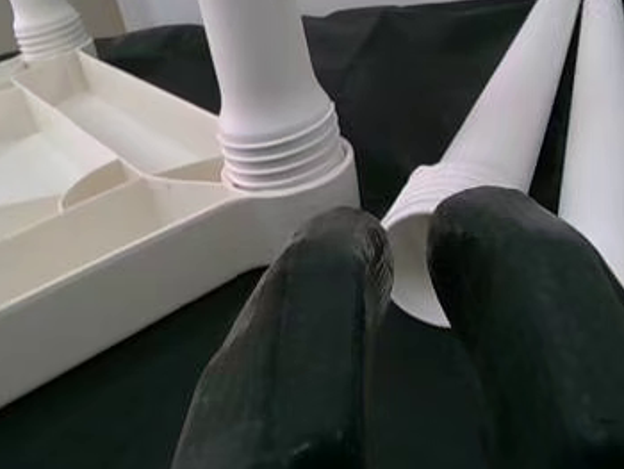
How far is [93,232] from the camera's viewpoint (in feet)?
0.950

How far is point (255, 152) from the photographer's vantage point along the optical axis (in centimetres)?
24.9

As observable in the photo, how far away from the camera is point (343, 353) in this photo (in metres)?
0.066

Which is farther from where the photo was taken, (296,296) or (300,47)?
(300,47)

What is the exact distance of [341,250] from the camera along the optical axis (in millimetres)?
80

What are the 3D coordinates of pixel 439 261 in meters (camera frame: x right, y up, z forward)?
(0.016, -0.003, 0.091)

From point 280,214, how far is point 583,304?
0.640 feet

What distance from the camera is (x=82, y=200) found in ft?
1.029

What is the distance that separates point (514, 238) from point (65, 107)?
1.383 ft

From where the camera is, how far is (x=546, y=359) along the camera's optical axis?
0.208ft

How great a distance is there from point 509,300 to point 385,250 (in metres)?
0.029

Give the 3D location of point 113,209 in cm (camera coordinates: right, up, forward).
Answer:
(-7.9, 1.0, 29.2)

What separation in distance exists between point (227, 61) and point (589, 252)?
0.600 feet

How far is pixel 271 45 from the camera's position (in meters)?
0.235

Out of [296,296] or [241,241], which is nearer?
[296,296]

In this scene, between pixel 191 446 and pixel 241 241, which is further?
pixel 241 241

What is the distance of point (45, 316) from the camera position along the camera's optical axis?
0.777 ft

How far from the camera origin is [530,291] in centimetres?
6.9

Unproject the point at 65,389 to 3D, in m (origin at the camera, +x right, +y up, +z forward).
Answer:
(-0.077, -0.048, 0.238)
